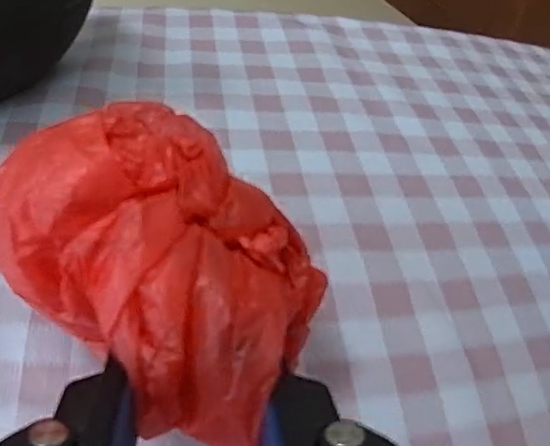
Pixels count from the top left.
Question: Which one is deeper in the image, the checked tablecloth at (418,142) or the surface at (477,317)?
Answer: The more distant is the checked tablecloth at (418,142).

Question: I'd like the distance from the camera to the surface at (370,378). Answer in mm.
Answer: Maybe 156 mm.

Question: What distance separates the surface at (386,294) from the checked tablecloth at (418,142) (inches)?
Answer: That's roughly 3.8 in.

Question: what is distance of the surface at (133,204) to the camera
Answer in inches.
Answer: 3.8 in, roughly.

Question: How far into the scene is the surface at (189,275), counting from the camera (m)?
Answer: Roughly 0.093 m.

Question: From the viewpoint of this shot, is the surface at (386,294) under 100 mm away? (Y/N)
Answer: N.

